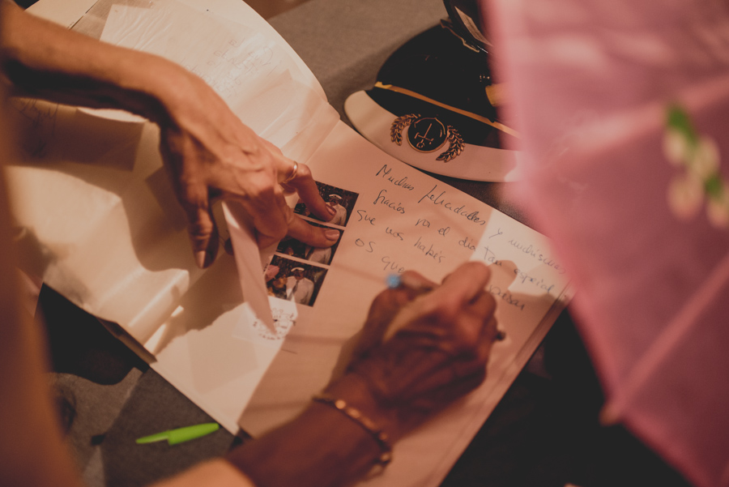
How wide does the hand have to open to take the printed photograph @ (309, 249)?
roughly 4.1 centimetres

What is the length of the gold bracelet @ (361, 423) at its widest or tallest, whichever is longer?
roughly 7.4 centimetres

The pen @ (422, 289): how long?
roughly 11.7 centimetres

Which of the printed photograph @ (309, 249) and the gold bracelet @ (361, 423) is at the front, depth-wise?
the gold bracelet

